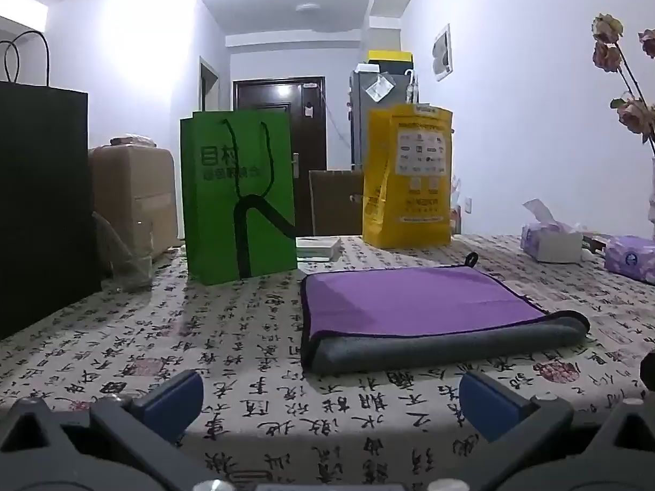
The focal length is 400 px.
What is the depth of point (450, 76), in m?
2.346
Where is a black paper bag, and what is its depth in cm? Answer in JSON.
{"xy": [7, 170], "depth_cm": 36.7}
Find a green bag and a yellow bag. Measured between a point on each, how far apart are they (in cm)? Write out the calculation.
Green bag: pixel (237, 160), depth ≈ 59.6 cm
Yellow bag: pixel (407, 168), depth ≈ 79.7 cm
Gap in the image plane ≈ 30.6 cm
Depth gap = 79.7 - 59.6 = 20.1 cm
Straight-line distance = √(gap in the image plane² + depth gap²) = √(30.6² + 20.1²) = 36.6 cm
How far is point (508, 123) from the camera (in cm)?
163.0
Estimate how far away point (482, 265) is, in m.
0.698
